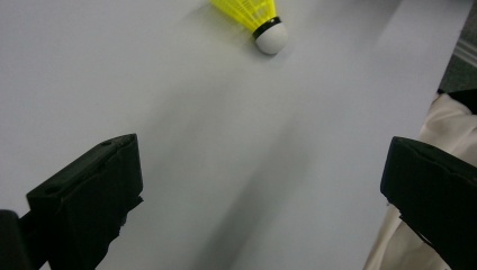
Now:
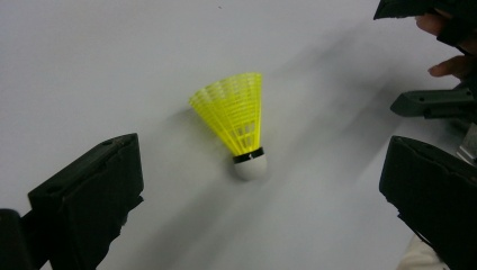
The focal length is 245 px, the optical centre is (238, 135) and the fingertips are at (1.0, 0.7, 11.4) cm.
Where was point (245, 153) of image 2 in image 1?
[263, 23]
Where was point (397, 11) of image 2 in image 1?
out of view
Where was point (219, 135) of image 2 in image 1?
[235, 18]
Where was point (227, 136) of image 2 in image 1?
[240, 16]
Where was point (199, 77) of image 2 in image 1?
out of view
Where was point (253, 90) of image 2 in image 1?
out of view
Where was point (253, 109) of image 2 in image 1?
out of view
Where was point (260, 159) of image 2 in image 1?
[278, 26]
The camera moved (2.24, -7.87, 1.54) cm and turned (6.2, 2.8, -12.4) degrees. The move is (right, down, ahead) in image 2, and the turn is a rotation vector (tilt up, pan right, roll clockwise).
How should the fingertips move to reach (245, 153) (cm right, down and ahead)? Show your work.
Same point in image 1: (263, 23)
Lens distortion: small
Without the rotation = (263, 23) rotated by (-6.2, -2.8, 12.4) degrees = (270, 60)
Disparity in y = 60 − 153 = -93 px
Pixels from centre = 60 − 135 = -75 px
Depth = (focal length × move down − pixels from centre × move ahead) ÷ disparity = (245 × (-7.87) − (-75) × 1.54) ÷ (-93) = (-1928.15 − (-115.5)) ÷ (-93) = -1812.65 ÷ (-93) = 19.5 cm
Right of the camera = (x − centre x) × depth ÷ focal length = (245 − 238) × 19.5 ÷ 245 = 0.6 cm
Down from the camera = (y − centre y) × depth ÷ focal length = (153 − 135) × 19.5 ÷ 245 = 1.4 cm
Offset = (right, down, depth) − fingertips = (0.6, 1.4, 19.5) − (1.0, 0.7, 11.4) = (-0.4, 0.7, 8.1) cm
If I closed now, would that point be between the fingertips? no
